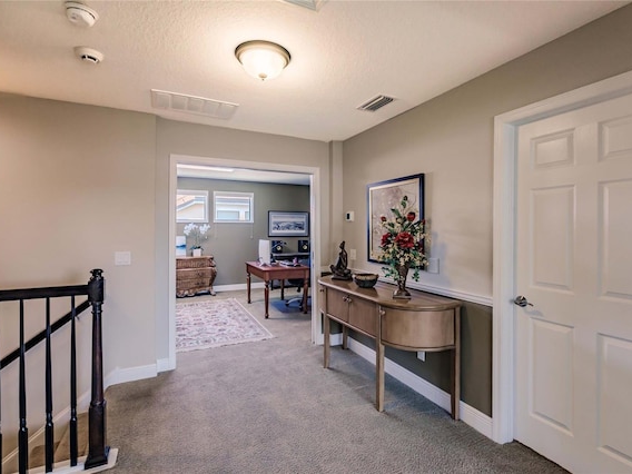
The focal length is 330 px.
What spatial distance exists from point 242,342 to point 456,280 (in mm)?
2751

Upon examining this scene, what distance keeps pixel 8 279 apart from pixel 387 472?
124 inches

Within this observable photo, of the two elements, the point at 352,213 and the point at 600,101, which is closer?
the point at 600,101

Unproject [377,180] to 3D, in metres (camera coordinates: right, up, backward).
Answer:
(0.64, 0.58, -3.43)

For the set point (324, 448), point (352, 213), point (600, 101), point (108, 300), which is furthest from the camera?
point (352, 213)

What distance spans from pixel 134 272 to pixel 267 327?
212cm

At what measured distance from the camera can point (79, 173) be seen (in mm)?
2943

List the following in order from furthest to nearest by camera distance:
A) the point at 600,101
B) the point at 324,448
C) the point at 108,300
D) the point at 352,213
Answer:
the point at 352,213 > the point at 108,300 > the point at 324,448 > the point at 600,101

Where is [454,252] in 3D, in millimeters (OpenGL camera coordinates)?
(1061, -115, -2520)

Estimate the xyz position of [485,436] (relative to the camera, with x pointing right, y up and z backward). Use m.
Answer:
(1.14, -1.34, -2.21)

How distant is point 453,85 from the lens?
2.45 m

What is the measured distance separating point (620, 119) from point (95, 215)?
3749 mm

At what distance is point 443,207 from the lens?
8.58 ft

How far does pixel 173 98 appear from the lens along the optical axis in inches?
109

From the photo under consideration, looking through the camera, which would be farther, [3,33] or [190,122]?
[190,122]

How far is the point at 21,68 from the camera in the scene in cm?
229

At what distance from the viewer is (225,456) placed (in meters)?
2.06

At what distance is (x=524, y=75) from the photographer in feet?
6.61

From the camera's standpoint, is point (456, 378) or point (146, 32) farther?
point (456, 378)

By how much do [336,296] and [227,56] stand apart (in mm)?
2171

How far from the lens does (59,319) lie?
2660 mm

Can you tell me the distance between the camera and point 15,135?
9.06ft

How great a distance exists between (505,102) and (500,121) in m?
0.12
